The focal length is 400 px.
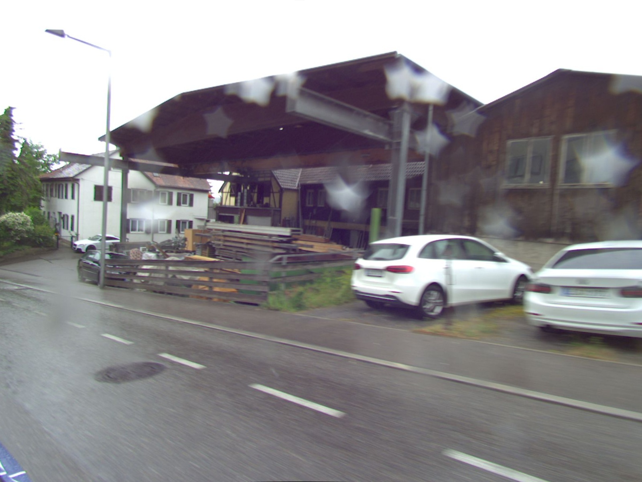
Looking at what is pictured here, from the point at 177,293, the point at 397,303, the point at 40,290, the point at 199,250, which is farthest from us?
the point at 199,250

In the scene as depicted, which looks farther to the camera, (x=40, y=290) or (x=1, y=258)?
(x=1, y=258)

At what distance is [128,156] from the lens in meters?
26.5

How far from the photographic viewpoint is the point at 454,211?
12.0m

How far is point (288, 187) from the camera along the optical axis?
1269 inches

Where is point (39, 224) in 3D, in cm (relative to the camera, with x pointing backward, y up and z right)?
(-3051, 125, -2218)

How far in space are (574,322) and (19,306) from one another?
1232 cm

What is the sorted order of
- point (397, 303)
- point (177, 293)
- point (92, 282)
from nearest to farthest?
1. point (397, 303)
2. point (177, 293)
3. point (92, 282)

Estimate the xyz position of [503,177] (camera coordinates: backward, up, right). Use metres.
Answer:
(-10.95, 1.65, 4.88)

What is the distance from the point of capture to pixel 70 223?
33245 mm

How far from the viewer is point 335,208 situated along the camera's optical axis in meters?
29.8

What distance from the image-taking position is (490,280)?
8.33 m

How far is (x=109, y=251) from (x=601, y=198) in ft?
105

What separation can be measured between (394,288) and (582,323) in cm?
288

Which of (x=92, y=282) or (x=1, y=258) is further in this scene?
(x=1, y=258)

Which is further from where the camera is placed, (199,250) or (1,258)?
(1,258)

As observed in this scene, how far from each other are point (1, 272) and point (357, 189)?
22.9 metres

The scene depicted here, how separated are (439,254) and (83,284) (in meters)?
15.9

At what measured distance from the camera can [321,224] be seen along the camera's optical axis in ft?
103

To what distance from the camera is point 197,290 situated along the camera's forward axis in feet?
38.7

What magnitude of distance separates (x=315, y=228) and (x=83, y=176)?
19.2 metres

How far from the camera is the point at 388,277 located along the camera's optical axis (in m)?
7.53

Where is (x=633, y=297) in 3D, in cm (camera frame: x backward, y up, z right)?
(-506, -67, 380)
